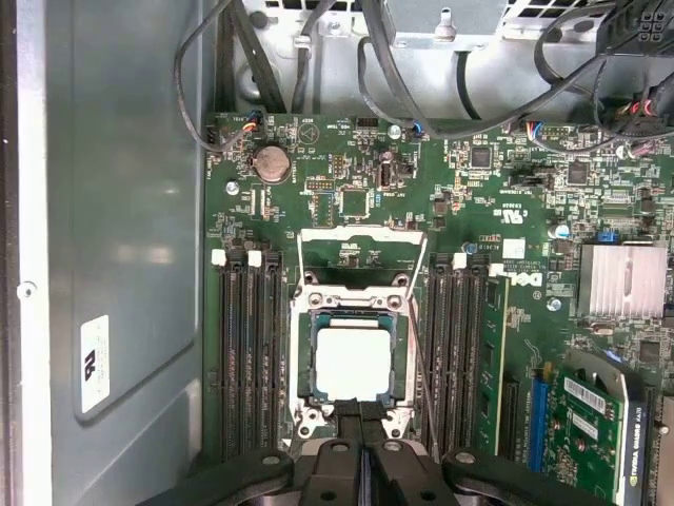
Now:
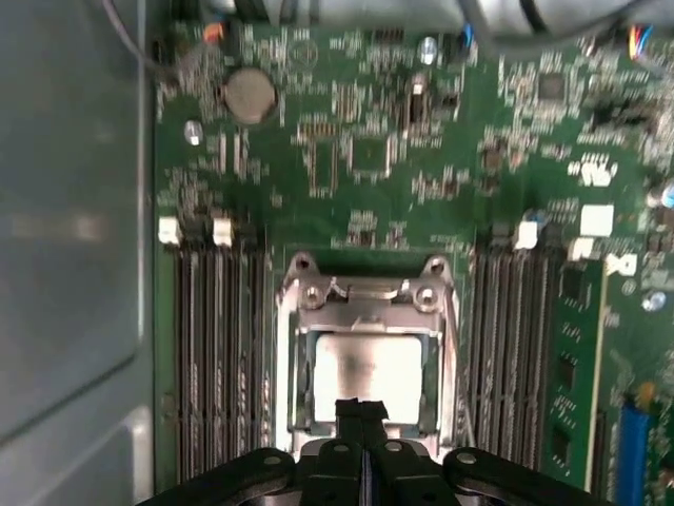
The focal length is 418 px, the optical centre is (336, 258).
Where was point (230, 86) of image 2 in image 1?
[258, 157]
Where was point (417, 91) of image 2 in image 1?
[386, 161]
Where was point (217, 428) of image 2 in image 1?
[248, 394]
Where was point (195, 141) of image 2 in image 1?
[233, 194]
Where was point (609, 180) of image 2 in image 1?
[522, 221]
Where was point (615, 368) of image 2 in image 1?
[528, 352]
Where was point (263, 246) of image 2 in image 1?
[281, 266]
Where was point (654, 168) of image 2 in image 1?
[553, 212]
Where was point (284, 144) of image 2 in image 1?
[295, 196]
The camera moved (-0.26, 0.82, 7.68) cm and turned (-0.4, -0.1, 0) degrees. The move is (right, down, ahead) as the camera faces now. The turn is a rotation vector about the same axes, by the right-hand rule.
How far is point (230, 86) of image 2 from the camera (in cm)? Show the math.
Same point in image 1: (258, 157)
Lens distortion: small
Corrected for the turn = (258, 157) rotated by (0.4, 0.1, 0) degrees = (259, 154)
Disparity in y = 154 − 86 = 68 px
Pixels from centre = 154 − 258 = -104 px
Depth = (focal length × move down − pixels from centre × move ahead) ÷ disparity = (418 × 0.82 − (-104) × 7.68) ÷ 68 = (342.76 − (-798.72)) ÷ 68 = 1141.48 ÷ 68 = 16.8 cm
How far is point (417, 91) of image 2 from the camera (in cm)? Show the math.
Same point in image 1: (386, 161)
Lens distortion: small
Corrected for the turn = (386, 161) rotated by (0.4, 0.1, 0) degrees = (387, 158)
Disparity in y = 158 − 91 = 67 px
Pixels from centre = 158 − 258 = -100 px
Depth = (focal length × move down − pixels from centre × move ahead) ÷ disparity = (418 × 0.82 − (-100) × 7.68) ÷ 67 = (342.76 − (-768)) ÷ 67 = 1110.76 ÷ 67 = 16.6 cm
